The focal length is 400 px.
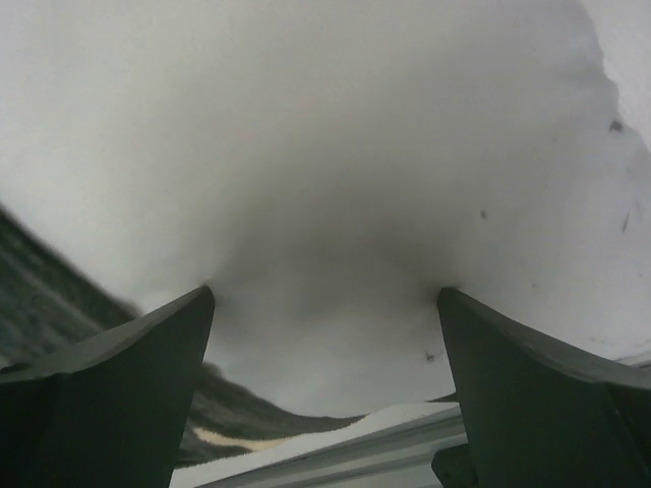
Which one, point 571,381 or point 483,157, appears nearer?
point 571,381

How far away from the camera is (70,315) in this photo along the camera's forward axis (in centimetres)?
15.9

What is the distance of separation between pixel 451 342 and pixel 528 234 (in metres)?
0.046

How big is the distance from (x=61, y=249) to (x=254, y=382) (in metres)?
0.095

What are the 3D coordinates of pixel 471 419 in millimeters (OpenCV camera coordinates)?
(42, 50, 115)

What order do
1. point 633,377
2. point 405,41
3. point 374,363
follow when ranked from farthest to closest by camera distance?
1. point 374,363
2. point 405,41
3. point 633,377

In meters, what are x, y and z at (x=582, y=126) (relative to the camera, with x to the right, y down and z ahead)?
(0.081, -0.039, 0.124)

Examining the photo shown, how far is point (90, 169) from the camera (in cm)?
13.7

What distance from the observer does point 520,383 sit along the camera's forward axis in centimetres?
8.5

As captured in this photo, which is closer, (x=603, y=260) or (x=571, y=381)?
(x=571, y=381)

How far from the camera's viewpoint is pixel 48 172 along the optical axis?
0.138 meters

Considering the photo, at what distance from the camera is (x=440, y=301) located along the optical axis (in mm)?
146

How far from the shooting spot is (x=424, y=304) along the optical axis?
0.488 ft

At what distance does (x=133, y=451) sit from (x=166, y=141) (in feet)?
0.309

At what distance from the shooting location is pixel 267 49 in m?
0.120

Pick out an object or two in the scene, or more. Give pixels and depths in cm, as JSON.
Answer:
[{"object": "white pillow", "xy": [326, 153], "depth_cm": 12.9}]

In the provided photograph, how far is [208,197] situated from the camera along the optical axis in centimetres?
13.9
